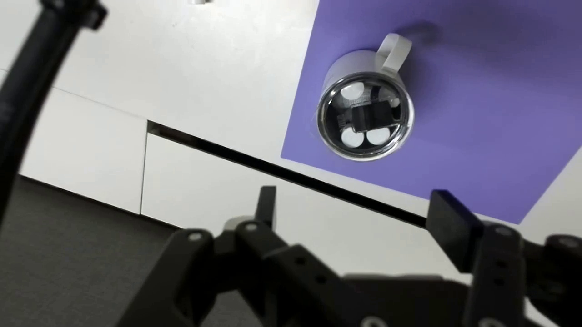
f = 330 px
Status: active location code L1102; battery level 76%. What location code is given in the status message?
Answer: Location code L1102.
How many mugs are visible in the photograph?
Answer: There is one mug in the photograph.
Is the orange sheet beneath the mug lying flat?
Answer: The sheet beneath the mug is purple rather than orange, and it appears to be lying flat.
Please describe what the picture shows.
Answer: The picture shows a light-coloured mug with a dark object inside it, standing on a purple sheet on a white surface, with black gripper parts in the foreground.
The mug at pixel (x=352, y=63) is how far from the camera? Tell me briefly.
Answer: The camera is 312 millimetres from the mug at pixel (x=352, y=63).
